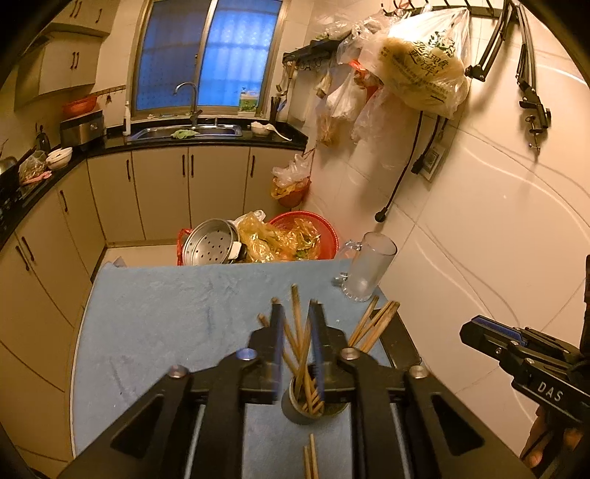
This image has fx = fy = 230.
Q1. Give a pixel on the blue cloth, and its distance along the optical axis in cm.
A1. <166, 317>, 37.1 cm

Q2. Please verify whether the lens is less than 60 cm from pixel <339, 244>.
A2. nope

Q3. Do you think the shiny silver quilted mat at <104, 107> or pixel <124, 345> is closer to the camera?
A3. can't see any shiny silver quilted mat

